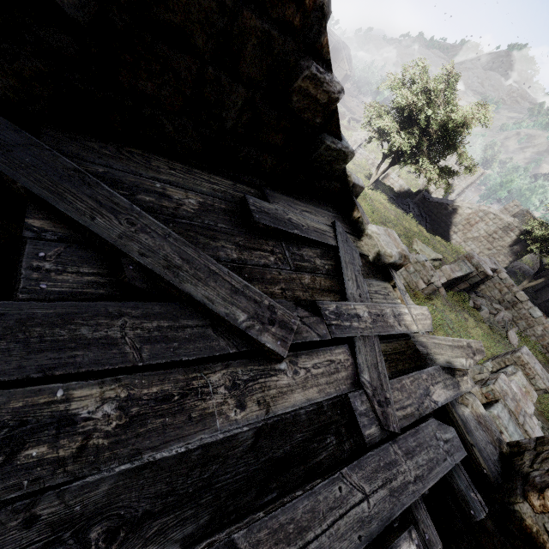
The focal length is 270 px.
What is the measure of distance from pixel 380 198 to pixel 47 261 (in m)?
27.2

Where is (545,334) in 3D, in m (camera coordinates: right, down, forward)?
(16.36, 3.66, 16.59)

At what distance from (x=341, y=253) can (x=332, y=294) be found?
27.4 inches

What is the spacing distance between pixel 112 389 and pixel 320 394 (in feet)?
4.43

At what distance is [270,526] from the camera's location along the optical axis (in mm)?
1348

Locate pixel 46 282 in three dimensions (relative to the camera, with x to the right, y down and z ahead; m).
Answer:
(-1.17, 0.04, 1.42)

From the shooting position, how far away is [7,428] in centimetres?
104

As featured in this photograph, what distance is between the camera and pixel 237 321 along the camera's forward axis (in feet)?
5.79

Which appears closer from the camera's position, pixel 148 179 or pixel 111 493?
pixel 111 493

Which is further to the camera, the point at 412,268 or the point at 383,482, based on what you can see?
the point at 412,268

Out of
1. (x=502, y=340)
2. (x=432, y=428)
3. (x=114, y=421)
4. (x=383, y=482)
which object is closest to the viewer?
(x=114, y=421)

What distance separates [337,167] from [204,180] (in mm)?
1814

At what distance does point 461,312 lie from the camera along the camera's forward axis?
14.6m

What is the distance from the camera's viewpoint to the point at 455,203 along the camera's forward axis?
26797 mm

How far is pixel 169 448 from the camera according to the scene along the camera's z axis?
4.30ft

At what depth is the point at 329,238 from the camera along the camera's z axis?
3.43m

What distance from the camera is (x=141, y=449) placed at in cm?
125

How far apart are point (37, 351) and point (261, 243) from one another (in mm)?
1844

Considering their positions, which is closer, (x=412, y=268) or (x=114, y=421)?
(x=114, y=421)

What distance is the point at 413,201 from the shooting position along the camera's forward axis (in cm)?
2992

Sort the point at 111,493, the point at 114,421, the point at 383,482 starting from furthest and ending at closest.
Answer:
the point at 383,482 → the point at 114,421 → the point at 111,493

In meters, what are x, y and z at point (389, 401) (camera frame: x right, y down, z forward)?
(0.97, 1.08, 2.33)

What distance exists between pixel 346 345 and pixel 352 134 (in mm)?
44521
